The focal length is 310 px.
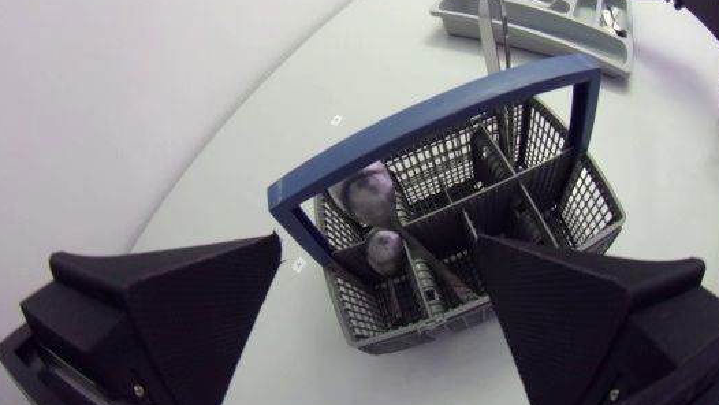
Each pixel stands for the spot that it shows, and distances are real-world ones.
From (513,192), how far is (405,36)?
44.0cm

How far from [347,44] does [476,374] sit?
61.2 cm

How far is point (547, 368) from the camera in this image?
59 mm

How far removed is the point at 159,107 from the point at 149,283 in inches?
23.55

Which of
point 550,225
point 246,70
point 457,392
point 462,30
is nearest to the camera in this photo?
point 457,392

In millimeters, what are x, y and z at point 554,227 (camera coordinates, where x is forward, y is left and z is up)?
(277, -201, -32)

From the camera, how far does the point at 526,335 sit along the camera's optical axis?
0.229 ft

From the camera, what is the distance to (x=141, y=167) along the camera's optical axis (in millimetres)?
509

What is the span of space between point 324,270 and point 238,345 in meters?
0.155

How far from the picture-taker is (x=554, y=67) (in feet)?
0.424

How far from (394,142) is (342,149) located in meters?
0.026

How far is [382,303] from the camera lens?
30.0 centimetres

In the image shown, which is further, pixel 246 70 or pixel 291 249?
pixel 246 70

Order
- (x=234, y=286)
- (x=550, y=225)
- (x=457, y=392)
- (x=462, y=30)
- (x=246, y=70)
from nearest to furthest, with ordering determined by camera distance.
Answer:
(x=234, y=286), (x=457, y=392), (x=550, y=225), (x=462, y=30), (x=246, y=70)

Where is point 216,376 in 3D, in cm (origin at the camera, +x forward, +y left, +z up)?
(6.5, 3.7, -4.6)

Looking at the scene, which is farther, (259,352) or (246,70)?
(246,70)

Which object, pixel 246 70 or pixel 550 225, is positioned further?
pixel 246 70

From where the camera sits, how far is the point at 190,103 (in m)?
0.541

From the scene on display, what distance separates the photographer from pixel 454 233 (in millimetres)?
261

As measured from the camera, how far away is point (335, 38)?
2.006 feet

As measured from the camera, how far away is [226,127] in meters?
0.590

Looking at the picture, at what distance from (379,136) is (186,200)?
0.514 m

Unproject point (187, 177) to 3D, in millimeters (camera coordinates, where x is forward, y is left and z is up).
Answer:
(562, 350, 42)
